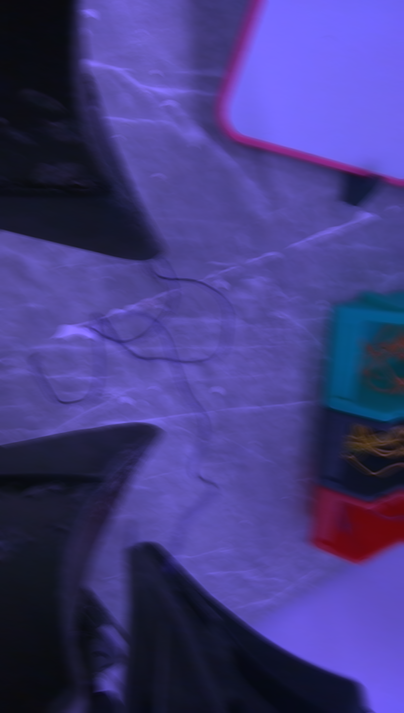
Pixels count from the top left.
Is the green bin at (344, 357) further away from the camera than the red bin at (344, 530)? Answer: no
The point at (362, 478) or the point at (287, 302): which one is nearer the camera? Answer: the point at (287, 302)
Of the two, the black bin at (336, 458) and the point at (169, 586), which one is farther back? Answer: the black bin at (336, 458)
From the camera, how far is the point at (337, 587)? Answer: approx. 0.677 metres
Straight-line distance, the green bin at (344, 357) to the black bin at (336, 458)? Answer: approx. 0.138 metres
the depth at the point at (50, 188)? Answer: approx. 0.086 metres
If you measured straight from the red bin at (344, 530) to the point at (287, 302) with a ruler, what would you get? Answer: approx. 0.354 metres
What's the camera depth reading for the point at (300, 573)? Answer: approx. 0.599 metres
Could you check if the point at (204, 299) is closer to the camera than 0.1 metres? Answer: no
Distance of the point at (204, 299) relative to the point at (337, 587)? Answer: approx. 0.649 metres
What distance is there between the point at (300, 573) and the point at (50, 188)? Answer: approx. 0.684 metres
